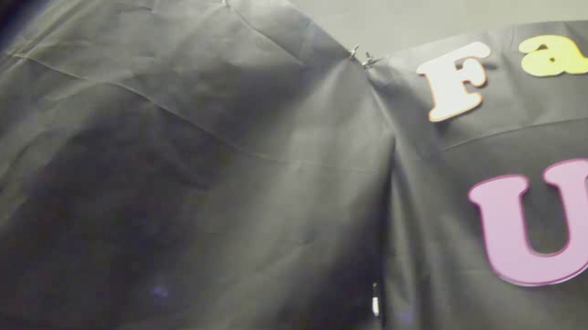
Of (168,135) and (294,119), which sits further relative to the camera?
(294,119)

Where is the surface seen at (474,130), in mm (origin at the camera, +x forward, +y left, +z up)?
(679, -468, 129)

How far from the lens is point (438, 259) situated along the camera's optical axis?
0.547 m

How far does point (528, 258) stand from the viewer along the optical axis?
40.8cm

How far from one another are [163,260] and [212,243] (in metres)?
0.087

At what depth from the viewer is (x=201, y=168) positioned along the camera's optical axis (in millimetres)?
489

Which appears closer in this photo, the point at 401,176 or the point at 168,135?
the point at 168,135

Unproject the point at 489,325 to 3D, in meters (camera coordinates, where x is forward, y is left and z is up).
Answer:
(0.381, -0.354, -0.345)

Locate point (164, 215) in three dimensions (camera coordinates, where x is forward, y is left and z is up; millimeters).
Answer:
(403, 200, -71)

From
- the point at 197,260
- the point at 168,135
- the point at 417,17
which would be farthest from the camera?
the point at 417,17

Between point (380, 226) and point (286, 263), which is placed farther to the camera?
point (380, 226)

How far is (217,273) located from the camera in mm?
391

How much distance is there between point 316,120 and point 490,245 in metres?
0.547

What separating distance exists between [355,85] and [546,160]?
29.12 inches

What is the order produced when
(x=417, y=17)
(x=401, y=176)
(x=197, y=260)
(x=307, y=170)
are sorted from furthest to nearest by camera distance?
(x=417, y=17)
(x=401, y=176)
(x=307, y=170)
(x=197, y=260)

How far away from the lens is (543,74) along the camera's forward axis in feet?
2.003

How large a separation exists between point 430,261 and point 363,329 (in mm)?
239

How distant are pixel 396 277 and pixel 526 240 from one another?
0.984ft

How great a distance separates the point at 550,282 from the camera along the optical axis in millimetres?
346

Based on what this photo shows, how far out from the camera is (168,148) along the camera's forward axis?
46.2cm

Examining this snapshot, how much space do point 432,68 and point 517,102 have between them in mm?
408

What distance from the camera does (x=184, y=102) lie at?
1.728 ft

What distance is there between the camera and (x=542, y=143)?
0.511 m
